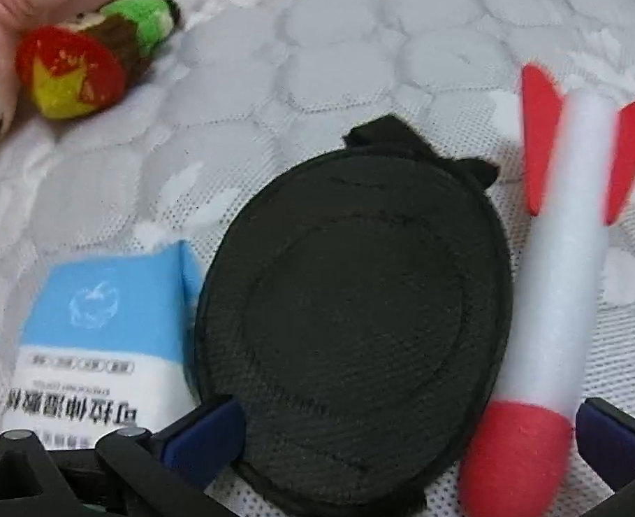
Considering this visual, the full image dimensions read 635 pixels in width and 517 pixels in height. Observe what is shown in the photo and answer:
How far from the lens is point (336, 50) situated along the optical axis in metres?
0.305

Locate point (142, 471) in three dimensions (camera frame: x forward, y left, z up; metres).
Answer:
(0.084, 0.032, -0.037)

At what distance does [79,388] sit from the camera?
135mm

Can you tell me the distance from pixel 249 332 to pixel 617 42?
30.1 cm

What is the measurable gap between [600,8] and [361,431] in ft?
1.161

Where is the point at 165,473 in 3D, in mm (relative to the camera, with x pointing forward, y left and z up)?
(83, 28, -36)

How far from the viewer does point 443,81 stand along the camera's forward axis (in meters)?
0.273

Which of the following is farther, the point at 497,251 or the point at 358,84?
the point at 358,84

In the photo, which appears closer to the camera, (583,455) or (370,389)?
(583,455)

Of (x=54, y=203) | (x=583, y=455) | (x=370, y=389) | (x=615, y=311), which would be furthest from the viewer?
(x=54, y=203)

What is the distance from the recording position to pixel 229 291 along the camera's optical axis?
17.7 cm

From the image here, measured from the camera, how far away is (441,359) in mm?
152

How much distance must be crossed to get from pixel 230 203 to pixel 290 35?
0.152 meters

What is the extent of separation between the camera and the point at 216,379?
0.158 m

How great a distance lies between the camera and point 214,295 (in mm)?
177

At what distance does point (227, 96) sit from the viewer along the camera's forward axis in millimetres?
289

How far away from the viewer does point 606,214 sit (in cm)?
16.3

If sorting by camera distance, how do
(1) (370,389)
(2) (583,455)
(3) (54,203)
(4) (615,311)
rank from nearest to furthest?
(2) (583,455) < (1) (370,389) < (4) (615,311) < (3) (54,203)

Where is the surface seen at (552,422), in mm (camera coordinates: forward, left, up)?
(133, -66, -47)

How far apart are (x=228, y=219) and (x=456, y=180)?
3.89 inches

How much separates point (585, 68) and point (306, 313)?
0.232 m

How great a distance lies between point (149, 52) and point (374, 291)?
0.790 feet

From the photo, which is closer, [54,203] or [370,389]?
[370,389]
